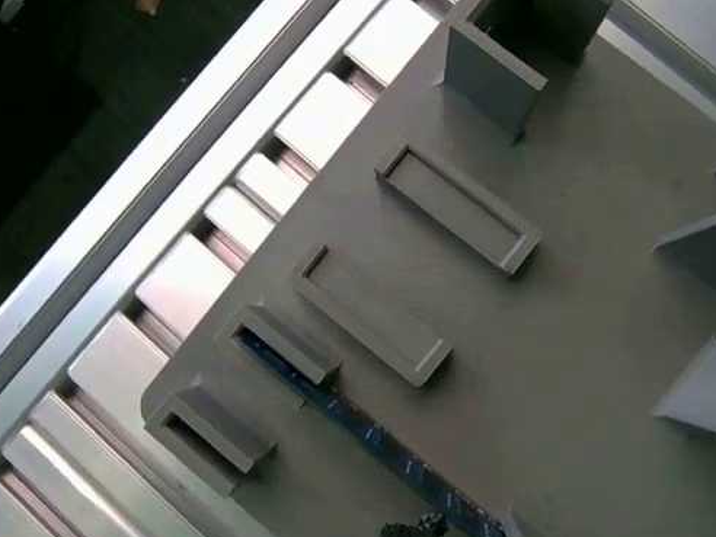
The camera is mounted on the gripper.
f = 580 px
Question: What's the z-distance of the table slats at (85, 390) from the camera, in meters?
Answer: roughly 0.214 meters

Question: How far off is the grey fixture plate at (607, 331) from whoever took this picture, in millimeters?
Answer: roughly 192 millimeters

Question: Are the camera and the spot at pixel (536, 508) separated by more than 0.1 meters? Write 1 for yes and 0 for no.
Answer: 1

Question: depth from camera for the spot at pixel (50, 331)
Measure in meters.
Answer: roughly 0.220 meters

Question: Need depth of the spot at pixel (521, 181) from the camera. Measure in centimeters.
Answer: roughly 20.0 centimeters

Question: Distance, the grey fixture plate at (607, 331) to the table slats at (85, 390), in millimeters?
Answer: roughly 190 millimeters

